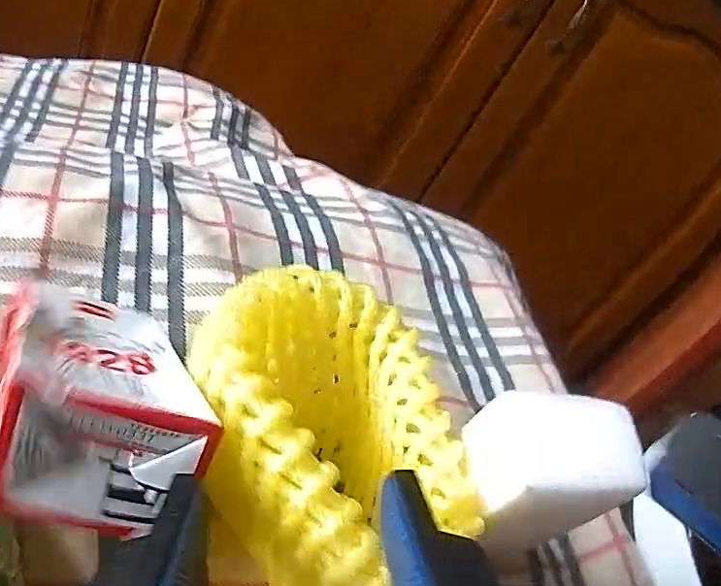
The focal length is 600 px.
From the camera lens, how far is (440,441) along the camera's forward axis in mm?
153

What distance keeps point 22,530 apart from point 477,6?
73.5 centimetres

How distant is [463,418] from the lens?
0.834 ft

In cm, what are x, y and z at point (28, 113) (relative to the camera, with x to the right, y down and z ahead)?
(-22.1, -12.6, 35.0)

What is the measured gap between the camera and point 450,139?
0.82 m

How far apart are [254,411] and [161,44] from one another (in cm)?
76.4

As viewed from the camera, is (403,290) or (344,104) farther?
(344,104)

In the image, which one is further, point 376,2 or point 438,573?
point 376,2

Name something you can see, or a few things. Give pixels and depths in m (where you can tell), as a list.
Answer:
- white foam block (558, 457): 0.144 m
- red-and-white carton (92, 419): 0.106 m
- yellow foam fruit net (314, 410)

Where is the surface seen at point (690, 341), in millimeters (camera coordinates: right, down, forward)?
(561, 71, 905)

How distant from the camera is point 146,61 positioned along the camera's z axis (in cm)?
77.0

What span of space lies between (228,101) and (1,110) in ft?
0.59

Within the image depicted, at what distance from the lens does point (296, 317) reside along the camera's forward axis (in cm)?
15.9

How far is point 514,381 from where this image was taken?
28.5cm

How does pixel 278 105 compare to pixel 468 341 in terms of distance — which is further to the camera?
pixel 278 105

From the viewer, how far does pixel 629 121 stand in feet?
2.50

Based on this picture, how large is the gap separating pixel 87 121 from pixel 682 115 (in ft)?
2.48

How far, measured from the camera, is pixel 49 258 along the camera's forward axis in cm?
20.7
